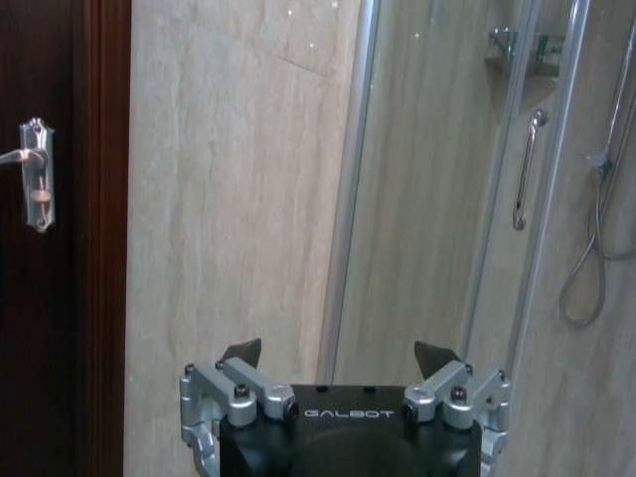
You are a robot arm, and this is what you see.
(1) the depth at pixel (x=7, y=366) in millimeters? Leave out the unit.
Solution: 583
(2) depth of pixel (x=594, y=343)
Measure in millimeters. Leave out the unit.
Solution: 1136
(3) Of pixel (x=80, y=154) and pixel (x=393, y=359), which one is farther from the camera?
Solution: pixel (x=393, y=359)
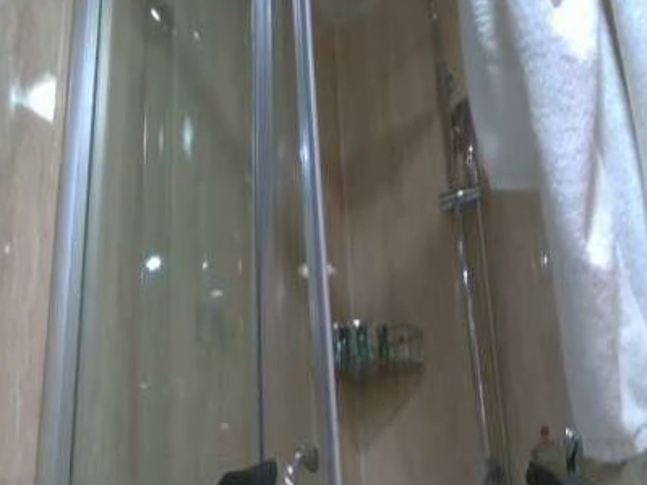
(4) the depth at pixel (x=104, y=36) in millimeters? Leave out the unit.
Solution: 991
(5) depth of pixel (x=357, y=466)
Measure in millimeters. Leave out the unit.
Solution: 1429
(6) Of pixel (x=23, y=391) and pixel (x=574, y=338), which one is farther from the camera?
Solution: pixel (x=23, y=391)
